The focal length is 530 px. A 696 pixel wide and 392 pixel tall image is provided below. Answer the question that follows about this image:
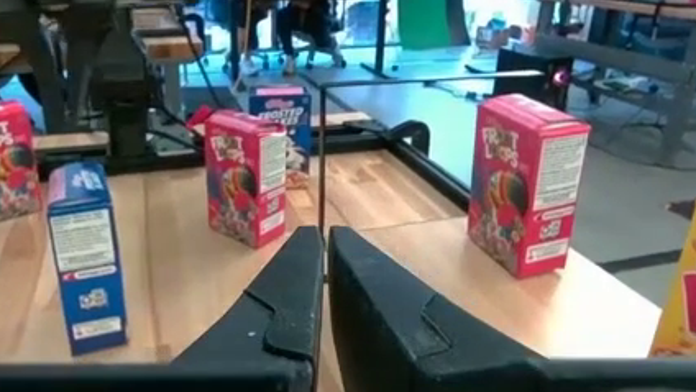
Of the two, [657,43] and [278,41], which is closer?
[657,43]

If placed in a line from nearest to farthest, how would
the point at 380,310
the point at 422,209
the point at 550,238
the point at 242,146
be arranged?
the point at 380,310
the point at 550,238
the point at 242,146
the point at 422,209

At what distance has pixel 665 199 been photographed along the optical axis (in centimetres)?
275.7

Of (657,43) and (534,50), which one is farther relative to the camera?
(534,50)

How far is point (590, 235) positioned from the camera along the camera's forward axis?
2.362m

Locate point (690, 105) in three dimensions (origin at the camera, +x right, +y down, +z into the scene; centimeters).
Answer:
(191.7, -51.6, 320.0)

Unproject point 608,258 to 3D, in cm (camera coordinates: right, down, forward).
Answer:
(99.5, 23.6, 219.8)

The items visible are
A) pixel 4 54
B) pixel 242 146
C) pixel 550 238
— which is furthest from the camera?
pixel 4 54

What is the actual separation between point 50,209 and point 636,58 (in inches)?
145.70

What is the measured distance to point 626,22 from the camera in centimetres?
361.8

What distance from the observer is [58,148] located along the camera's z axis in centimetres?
69.8

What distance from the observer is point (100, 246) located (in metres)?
0.347

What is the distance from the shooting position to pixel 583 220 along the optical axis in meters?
2.490

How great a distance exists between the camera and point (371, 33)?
4.768 meters

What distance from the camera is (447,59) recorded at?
4784mm

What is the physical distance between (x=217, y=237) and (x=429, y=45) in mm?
4509

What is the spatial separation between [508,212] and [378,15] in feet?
14.786

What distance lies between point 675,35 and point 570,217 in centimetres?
366.6

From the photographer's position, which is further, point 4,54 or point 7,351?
point 4,54

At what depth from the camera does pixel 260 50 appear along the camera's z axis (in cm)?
432.4

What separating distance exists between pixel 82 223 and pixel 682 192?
3.082 meters

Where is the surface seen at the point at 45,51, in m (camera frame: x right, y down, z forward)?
(-0.190, -0.091, 0.310)

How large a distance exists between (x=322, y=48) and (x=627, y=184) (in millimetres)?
2509
